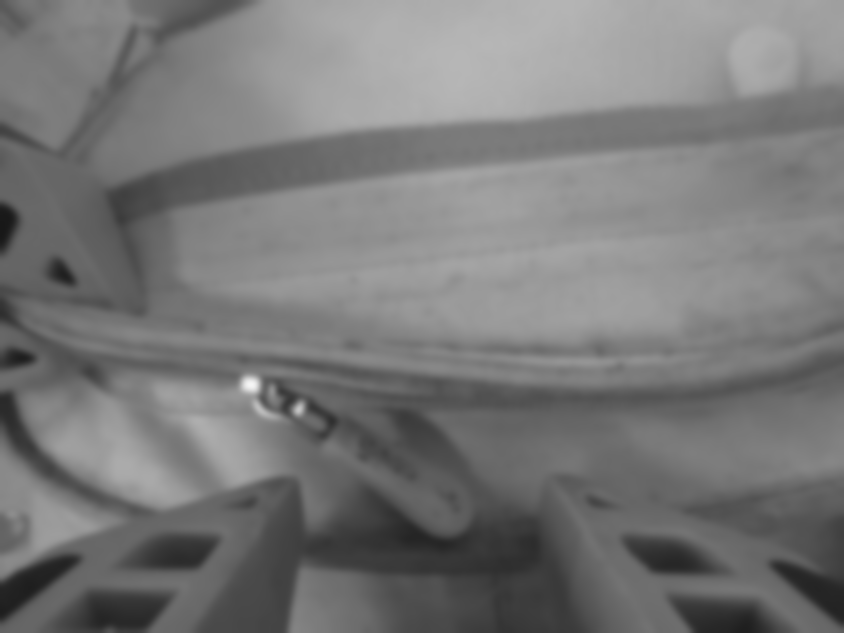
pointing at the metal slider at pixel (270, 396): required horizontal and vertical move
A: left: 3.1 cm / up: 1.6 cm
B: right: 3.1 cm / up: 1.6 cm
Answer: A
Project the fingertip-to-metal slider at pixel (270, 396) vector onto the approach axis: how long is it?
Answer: 1.3 cm
